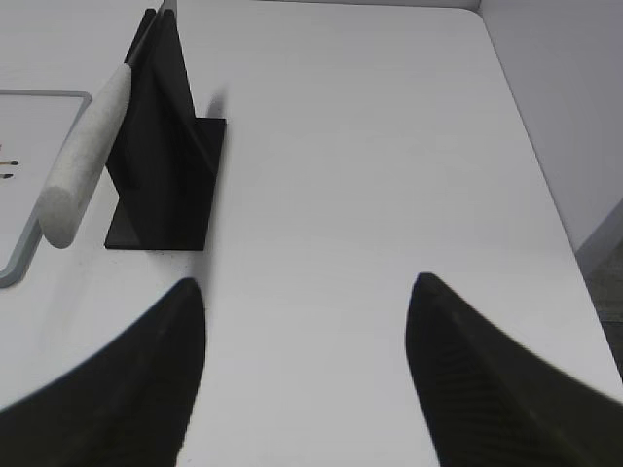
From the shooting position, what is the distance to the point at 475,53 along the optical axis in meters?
0.559

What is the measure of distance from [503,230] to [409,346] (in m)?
0.319

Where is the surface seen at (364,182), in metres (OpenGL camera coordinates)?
(0.046, 0.030, -0.433)

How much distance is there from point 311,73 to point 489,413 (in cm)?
49.4

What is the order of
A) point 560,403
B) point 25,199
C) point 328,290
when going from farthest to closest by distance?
point 25,199 → point 328,290 → point 560,403

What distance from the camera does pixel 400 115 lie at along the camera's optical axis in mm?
490

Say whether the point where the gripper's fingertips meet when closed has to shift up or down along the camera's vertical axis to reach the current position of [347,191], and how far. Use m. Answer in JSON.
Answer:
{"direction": "up", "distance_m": 0.047}

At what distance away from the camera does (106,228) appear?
0.394 meters

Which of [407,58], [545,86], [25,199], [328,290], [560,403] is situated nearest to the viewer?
[560,403]

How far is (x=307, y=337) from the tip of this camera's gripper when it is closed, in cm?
22.8

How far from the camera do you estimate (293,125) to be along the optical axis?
0.476 m

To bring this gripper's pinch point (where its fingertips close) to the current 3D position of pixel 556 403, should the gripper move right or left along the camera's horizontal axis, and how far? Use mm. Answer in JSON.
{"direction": "right", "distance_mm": 35}

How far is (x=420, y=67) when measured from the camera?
54.1 cm

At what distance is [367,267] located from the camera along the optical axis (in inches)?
14.86

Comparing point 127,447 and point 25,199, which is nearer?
point 127,447

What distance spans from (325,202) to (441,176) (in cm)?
11.2

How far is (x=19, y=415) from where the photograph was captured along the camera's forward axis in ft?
0.215

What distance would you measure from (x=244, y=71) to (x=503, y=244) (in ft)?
1.060

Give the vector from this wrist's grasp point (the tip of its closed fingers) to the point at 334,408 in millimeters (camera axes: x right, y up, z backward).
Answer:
(15, -100, -191)

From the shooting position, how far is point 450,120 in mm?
487

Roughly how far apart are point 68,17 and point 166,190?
0.346 metres

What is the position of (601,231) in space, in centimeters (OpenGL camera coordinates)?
(22.3, -1.2, -37.4)

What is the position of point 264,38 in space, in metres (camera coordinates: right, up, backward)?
(-0.058, 0.209, -0.566)

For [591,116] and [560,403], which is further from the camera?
[591,116]

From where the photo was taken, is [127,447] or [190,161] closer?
[127,447]

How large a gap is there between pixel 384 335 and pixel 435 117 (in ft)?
0.814

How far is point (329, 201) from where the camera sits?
41.7cm
